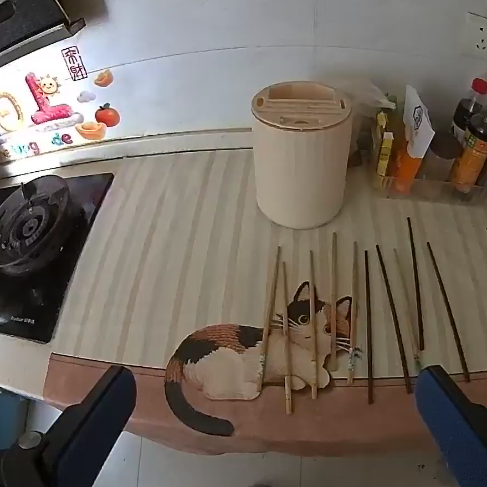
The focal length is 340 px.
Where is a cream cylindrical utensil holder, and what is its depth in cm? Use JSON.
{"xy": [301, 153], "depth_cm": 43.7}
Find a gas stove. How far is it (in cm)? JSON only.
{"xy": [17, 236], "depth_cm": 48.6}
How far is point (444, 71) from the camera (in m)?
0.496
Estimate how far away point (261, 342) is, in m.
0.441
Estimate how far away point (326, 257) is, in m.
0.514
